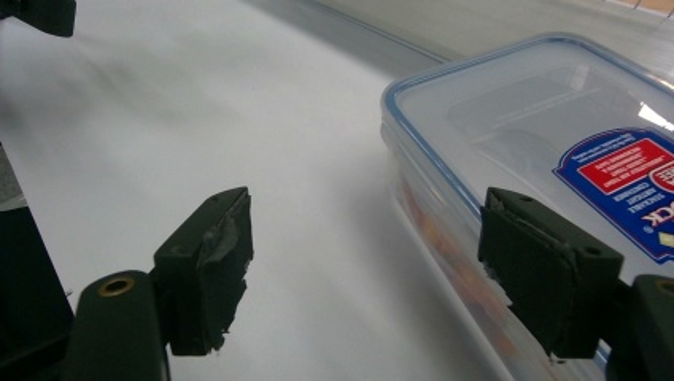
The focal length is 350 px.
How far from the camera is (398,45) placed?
31.5 centimetres

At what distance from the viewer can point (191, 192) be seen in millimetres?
226

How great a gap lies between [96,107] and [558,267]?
0.335m

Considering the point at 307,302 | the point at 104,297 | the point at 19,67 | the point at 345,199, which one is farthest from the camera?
the point at 19,67

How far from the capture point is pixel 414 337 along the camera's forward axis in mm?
167

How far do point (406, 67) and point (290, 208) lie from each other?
16.7cm

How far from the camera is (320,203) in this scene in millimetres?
216

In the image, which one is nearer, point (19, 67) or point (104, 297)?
point (104, 297)

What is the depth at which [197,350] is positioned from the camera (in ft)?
0.224

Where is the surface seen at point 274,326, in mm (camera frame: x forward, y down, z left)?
(174, 69, 31)

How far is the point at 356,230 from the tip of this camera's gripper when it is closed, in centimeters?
9.3

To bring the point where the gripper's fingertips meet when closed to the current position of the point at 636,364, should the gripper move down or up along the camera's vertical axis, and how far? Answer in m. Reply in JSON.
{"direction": "down", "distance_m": 0.023}

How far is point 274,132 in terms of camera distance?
0.839 feet

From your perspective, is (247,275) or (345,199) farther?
(345,199)

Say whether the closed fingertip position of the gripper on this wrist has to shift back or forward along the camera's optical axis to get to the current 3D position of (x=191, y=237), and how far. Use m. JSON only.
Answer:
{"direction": "back", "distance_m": 0.041}

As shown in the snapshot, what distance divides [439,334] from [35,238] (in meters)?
0.241

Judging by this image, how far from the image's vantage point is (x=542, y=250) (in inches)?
2.84

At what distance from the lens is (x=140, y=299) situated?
0.199 ft

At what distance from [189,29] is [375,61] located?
0.197m

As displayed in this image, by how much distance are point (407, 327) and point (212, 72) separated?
26.2cm

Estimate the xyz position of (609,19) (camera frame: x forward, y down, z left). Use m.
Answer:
(0.297, -0.148, -0.236)

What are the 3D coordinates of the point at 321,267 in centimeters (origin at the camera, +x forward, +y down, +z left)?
(19.1, 4.3, 0.8)

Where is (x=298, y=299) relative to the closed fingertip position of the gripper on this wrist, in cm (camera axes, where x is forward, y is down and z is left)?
(6.9, 5.1, 2.9)

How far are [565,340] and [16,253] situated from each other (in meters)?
0.272

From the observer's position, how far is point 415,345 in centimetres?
16.5

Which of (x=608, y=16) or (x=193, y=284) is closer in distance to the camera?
(x=193, y=284)

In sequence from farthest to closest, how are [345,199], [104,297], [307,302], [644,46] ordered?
[644,46] → [345,199] → [307,302] → [104,297]
